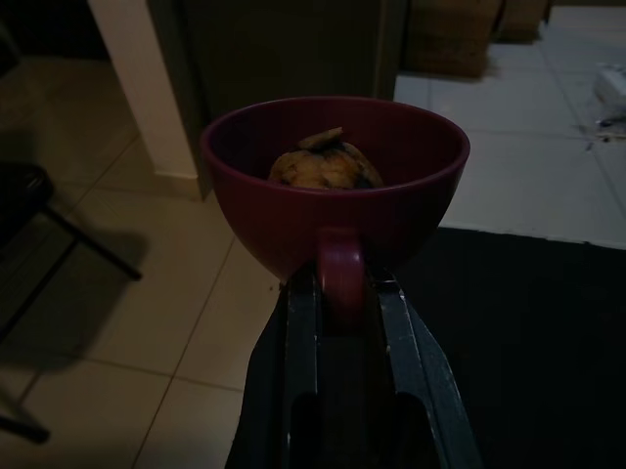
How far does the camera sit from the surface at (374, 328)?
Its depth is about 79 mm.
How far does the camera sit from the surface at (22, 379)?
Its depth is about 864 mm.
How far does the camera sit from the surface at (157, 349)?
Its depth is about 890 mm.
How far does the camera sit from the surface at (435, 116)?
Its depth is about 154 mm.
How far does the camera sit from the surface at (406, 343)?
Its depth is about 72 mm.
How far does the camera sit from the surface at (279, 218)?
Its depth is about 105 mm.
